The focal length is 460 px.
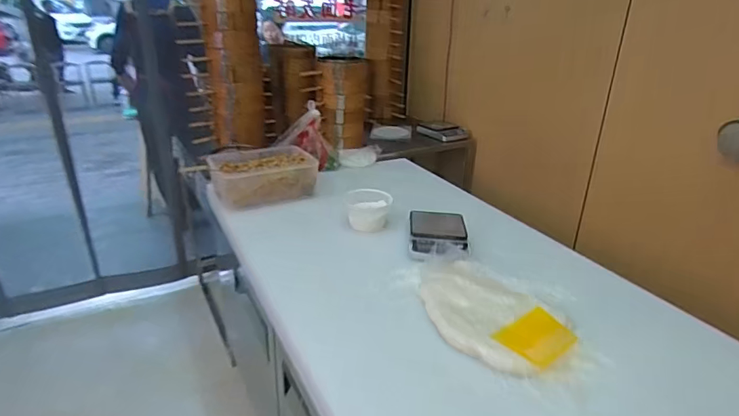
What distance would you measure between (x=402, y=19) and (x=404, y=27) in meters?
0.04

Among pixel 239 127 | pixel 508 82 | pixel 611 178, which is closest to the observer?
pixel 611 178

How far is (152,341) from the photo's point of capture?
237.8cm

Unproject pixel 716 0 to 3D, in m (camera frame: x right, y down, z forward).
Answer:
(0.891, -0.534, 1.187)

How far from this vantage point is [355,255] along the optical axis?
1.18 meters

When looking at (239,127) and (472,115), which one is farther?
(472,115)

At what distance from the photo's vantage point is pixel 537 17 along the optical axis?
1.72 metres

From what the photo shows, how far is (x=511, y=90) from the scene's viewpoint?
1.91 m

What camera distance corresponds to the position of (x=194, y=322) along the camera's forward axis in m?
2.38

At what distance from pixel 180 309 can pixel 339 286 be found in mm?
1624

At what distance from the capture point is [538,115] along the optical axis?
5.932 feet

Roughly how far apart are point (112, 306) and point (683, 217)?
238.3cm

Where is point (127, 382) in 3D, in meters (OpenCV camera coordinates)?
(-1.241, 0.894, 2.364)

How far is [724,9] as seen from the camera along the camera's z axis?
3.855ft

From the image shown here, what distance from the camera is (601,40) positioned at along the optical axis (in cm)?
151.5

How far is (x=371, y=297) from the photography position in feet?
3.36

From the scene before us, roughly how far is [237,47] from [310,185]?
604 millimetres

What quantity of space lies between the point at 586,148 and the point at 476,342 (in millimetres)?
1071

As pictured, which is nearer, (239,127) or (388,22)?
(239,127)

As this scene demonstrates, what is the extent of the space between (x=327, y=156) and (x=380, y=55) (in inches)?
32.07

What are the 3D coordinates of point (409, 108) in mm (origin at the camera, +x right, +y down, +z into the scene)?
(211, -527, 2451)

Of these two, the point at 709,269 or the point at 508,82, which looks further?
the point at 508,82

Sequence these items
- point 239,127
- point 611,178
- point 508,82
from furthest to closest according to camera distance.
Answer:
point 508,82 → point 239,127 → point 611,178
